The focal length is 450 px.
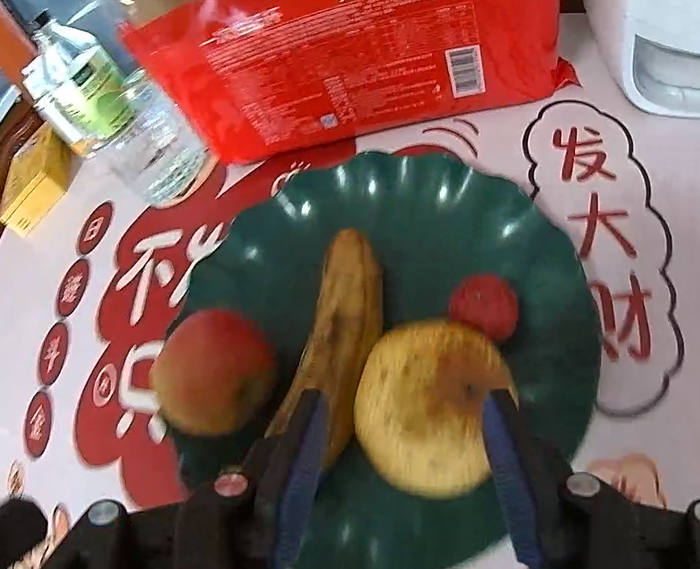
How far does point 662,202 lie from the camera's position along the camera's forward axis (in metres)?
0.215

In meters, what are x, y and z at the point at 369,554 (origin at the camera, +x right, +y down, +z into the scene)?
(0.005, 0.122, 0.173)

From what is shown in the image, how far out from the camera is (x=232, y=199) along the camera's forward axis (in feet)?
1.108

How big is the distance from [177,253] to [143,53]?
0.511ft

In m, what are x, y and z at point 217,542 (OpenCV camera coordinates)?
(-0.024, 0.043, 0.063)

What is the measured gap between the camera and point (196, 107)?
285mm

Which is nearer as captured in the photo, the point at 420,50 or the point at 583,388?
the point at 583,388

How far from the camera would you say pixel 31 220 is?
0.467 meters

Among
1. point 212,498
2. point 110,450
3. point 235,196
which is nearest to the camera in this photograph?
point 212,498

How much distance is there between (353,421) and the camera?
0.646ft

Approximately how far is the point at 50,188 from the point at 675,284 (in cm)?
63.0

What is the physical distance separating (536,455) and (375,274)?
5.93 inches

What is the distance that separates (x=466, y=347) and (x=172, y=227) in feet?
0.915

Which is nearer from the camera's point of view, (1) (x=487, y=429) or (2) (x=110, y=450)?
(1) (x=487, y=429)

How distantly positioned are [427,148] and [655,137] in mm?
163

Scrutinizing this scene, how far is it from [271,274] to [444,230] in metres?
0.109

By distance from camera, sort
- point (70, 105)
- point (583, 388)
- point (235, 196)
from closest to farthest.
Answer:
point (583, 388) < point (235, 196) < point (70, 105)

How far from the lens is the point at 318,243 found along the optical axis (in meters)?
0.270

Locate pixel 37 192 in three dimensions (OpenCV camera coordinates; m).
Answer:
(-0.401, -0.114, 0.449)

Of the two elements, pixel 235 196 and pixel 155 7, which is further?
pixel 235 196

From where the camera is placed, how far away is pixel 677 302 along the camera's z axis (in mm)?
188

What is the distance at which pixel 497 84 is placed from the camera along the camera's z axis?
267mm

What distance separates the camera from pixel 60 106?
1.358 ft
